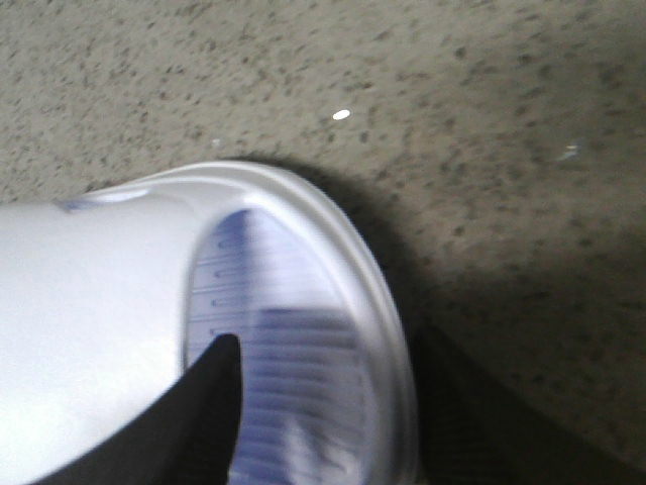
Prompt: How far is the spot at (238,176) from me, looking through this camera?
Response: roughly 13.6cm

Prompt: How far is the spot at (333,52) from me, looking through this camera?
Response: roughly 14.8cm

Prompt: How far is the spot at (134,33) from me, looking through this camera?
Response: roughly 19.0cm

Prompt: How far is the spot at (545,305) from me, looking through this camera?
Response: roughly 11.6cm

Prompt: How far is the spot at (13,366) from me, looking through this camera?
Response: roughly 13.2cm

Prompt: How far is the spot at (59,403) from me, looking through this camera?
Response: roughly 12.5cm

